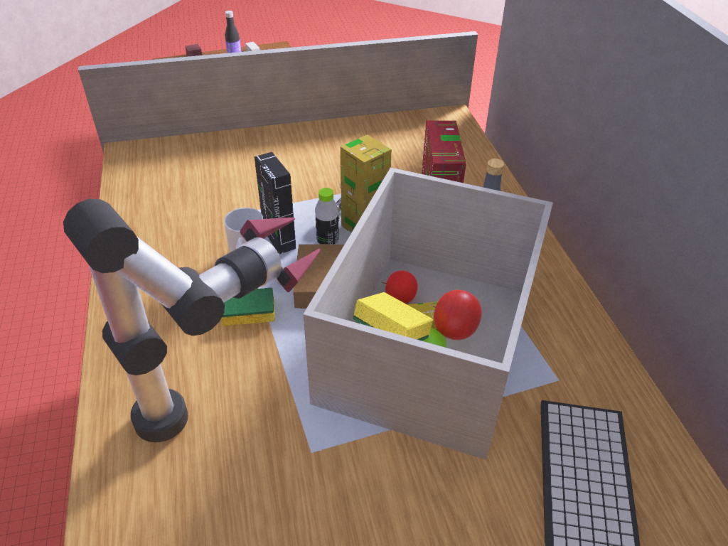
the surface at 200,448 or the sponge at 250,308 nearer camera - the surface at 200,448
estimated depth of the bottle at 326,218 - 4.4ft
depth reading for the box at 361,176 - 4.3ft
